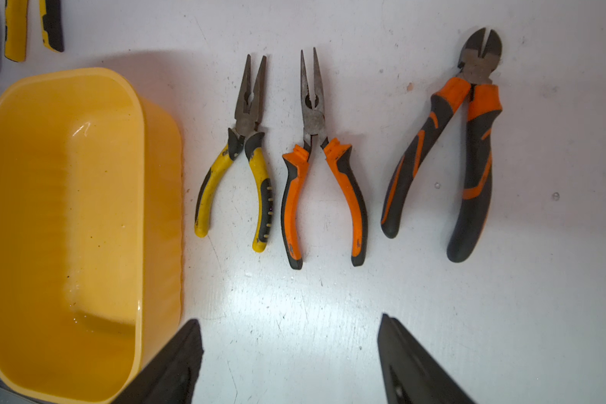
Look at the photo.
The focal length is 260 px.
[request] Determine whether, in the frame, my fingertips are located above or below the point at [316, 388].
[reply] above
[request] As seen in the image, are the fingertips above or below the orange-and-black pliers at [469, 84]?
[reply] below
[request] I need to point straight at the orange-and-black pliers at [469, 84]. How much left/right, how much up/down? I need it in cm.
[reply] right 12.6, then up 6.5
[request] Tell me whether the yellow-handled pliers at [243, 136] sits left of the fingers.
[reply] yes
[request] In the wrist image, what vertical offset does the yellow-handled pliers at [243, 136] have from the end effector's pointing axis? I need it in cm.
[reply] up 2.0
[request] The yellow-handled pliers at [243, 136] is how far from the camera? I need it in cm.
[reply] 23.3
